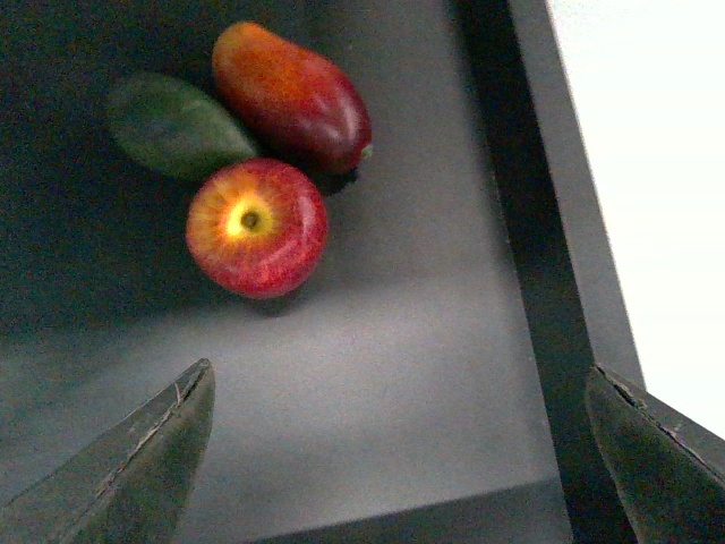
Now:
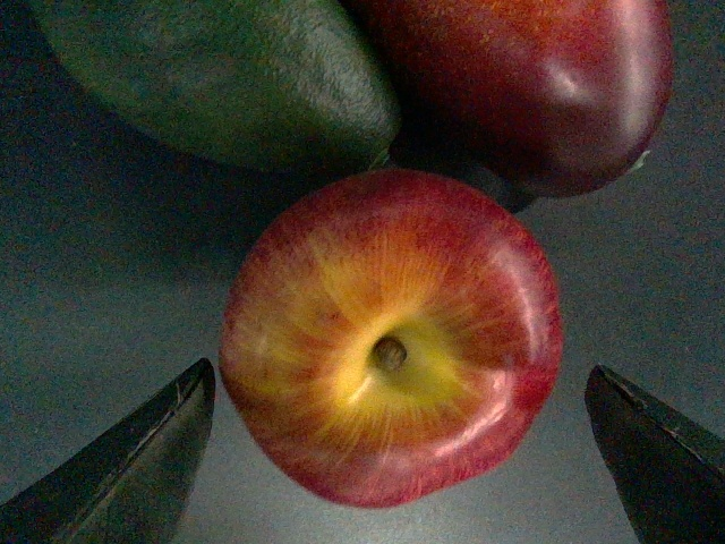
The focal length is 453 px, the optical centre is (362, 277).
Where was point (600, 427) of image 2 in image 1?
on the gripper
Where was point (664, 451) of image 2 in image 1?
on the gripper
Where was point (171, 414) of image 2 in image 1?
on the gripper
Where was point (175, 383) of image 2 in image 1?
on the gripper
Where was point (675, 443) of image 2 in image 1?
on the gripper
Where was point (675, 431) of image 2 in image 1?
on the gripper
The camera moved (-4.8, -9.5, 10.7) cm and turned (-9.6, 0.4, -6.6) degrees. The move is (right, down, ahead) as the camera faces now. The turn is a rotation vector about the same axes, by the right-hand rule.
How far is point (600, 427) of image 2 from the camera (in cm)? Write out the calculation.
Match in image 1: it moves with the camera, so can't triangulate
Depth ~ 9.5 cm
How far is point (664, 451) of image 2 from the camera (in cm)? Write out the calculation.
Match in image 1: it moves with the camera, so can't triangulate
Depth ~ 7.7 cm
